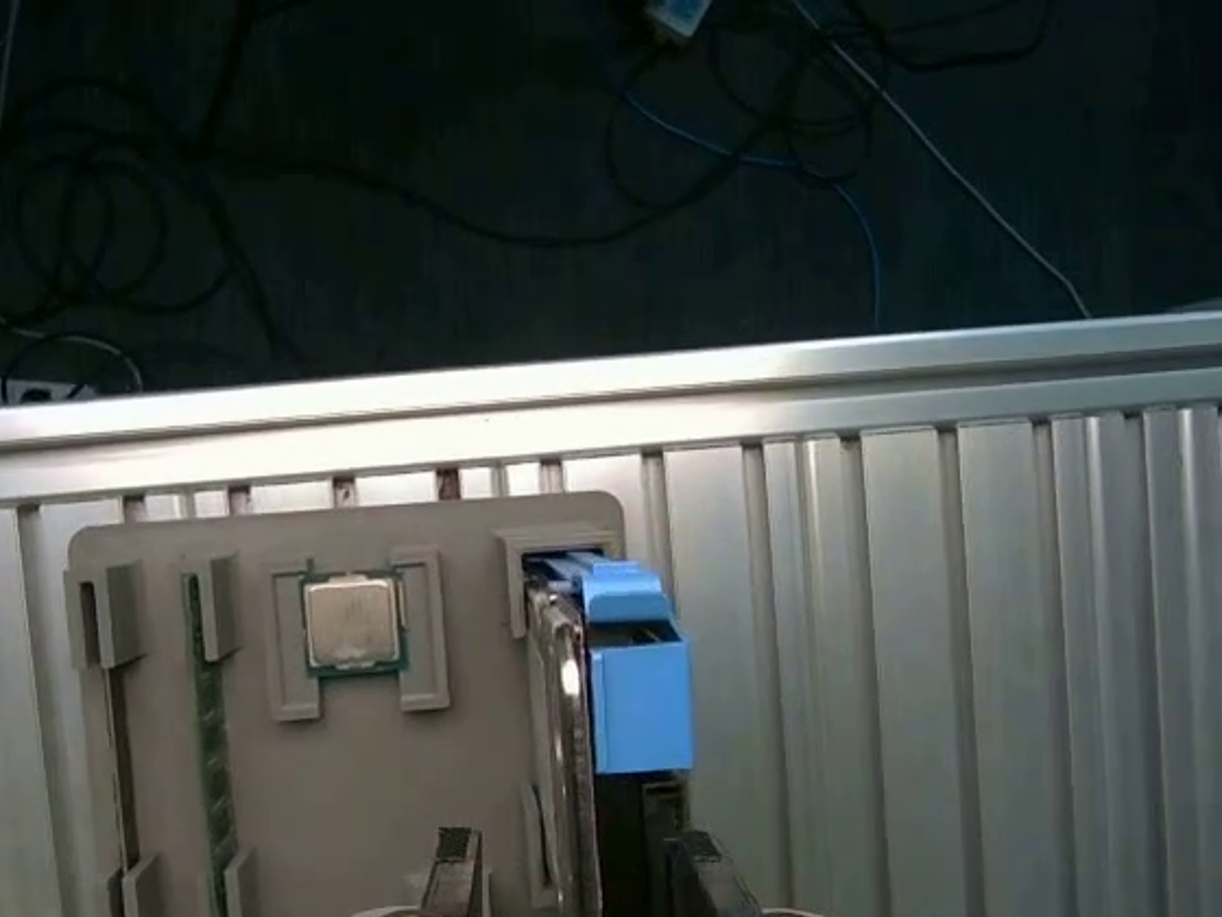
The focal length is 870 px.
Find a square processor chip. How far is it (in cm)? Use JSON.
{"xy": [352, 623], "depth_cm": 31.3}
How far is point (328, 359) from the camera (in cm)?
114.7
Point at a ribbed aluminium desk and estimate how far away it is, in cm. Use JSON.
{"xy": [917, 723], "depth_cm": 34.6}
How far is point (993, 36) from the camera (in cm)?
119.3
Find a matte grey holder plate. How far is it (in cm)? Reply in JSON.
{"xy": [461, 765], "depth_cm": 32.7}
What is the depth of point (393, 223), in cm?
114.8
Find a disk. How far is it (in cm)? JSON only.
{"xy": [609, 699], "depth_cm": 17.7}
